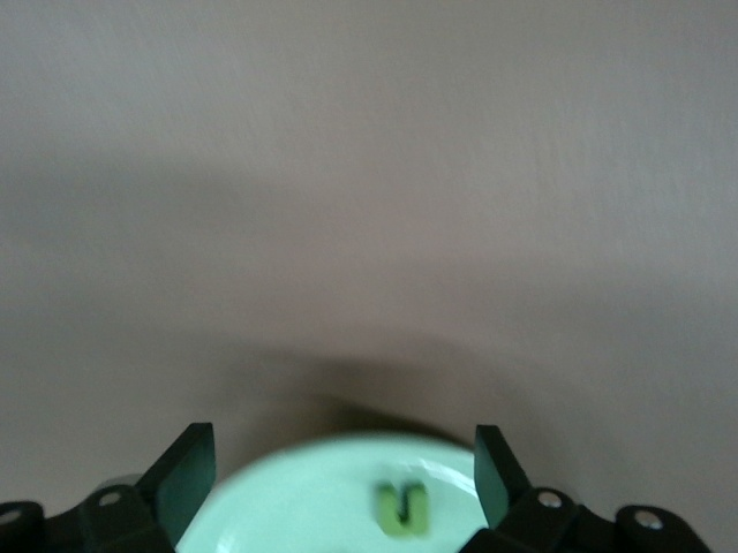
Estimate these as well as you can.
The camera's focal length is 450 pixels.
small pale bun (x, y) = No small pale bun visible
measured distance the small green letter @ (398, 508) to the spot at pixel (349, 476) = 2.7 cm
